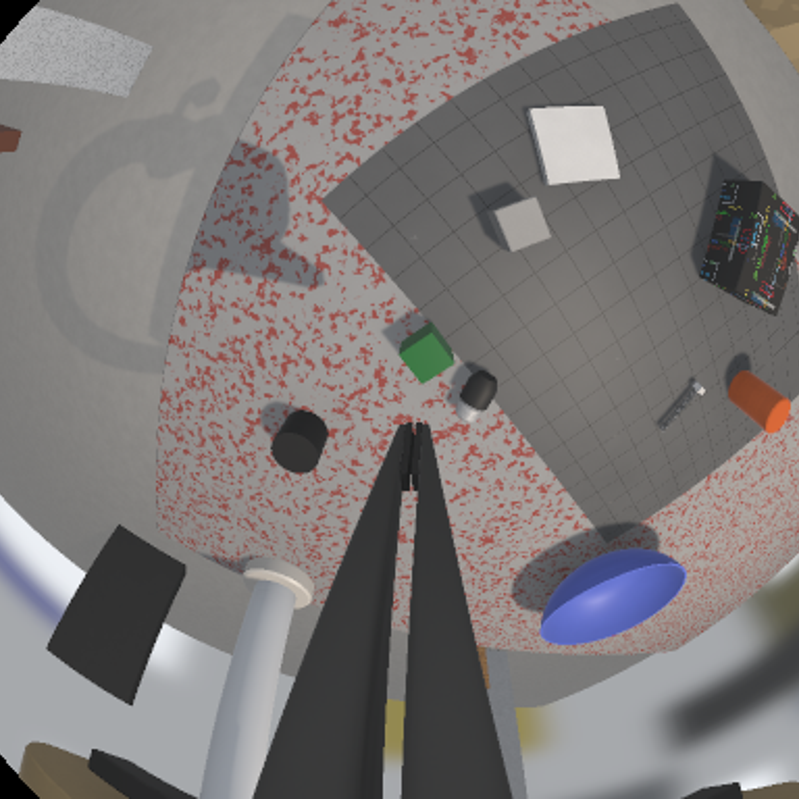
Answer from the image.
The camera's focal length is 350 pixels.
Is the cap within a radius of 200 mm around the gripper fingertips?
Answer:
yes
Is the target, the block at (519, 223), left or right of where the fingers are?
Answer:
right
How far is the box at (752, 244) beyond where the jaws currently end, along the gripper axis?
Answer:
80 mm
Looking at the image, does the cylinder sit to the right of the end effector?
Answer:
yes
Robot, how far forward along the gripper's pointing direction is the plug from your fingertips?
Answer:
94 mm
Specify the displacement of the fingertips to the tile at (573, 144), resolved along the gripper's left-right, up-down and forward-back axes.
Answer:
right 90 mm / up 124 mm / forward 114 mm
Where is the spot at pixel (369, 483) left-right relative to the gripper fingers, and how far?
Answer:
left 51 mm
